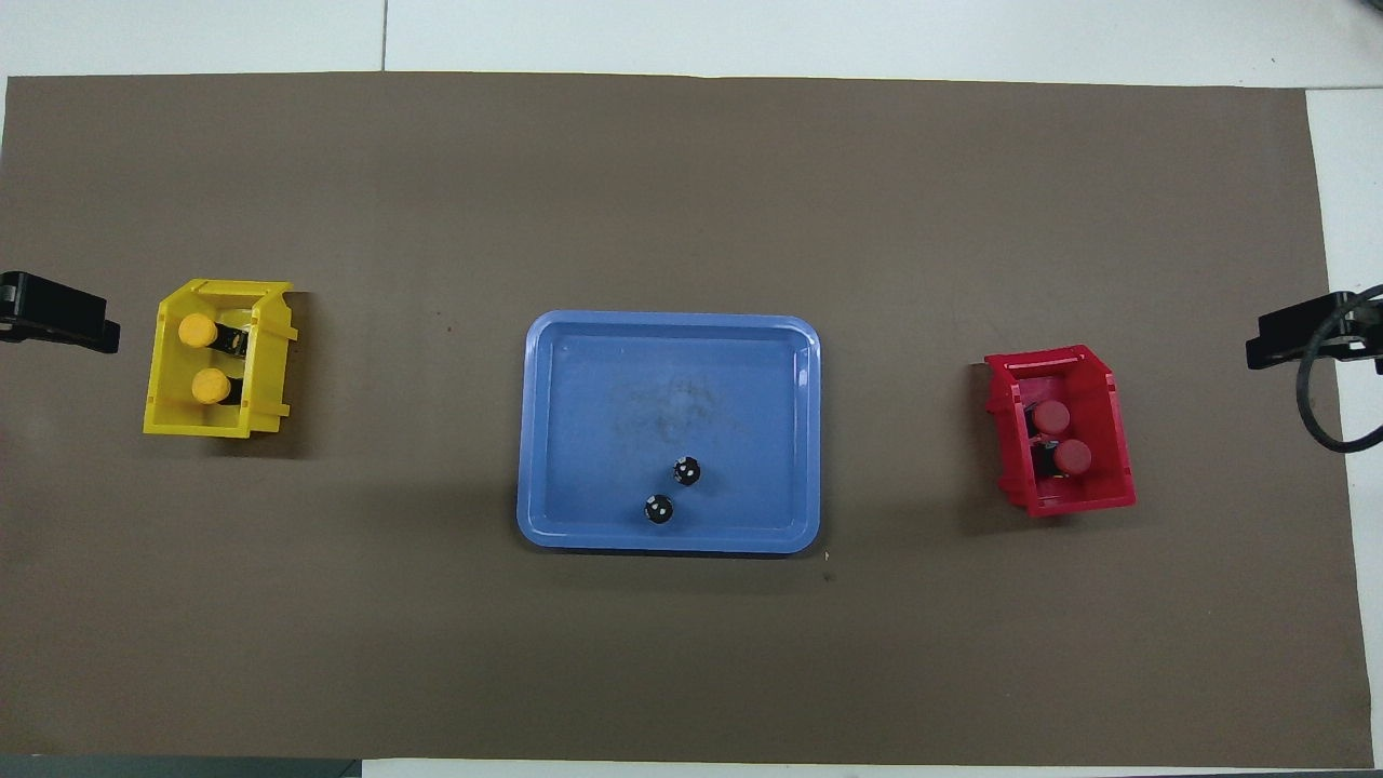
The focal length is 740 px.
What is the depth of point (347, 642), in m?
0.82
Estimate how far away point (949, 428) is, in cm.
85.1
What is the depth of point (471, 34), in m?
0.91
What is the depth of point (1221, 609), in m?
0.83
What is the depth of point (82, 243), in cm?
88.2
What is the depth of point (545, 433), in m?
0.84
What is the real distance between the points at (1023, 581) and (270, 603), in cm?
84.2
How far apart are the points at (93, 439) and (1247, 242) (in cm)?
136.6
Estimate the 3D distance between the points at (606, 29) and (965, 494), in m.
0.70
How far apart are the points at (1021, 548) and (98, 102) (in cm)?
122.9
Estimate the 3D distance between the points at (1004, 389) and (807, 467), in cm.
22.7
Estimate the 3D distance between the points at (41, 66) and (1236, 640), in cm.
156.7
